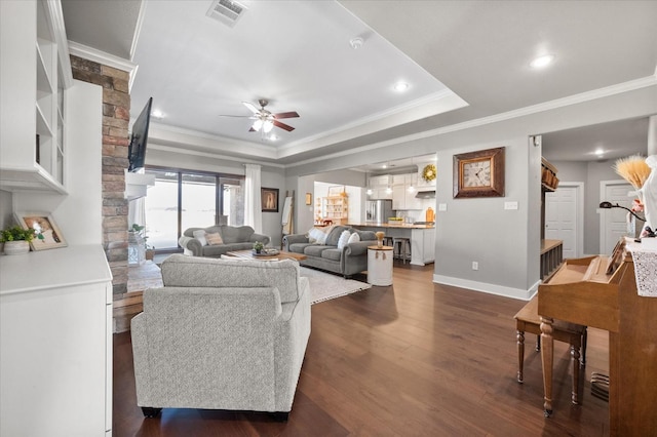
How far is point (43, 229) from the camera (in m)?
1.925
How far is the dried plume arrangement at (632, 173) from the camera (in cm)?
181.2
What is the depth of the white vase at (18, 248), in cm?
162.9
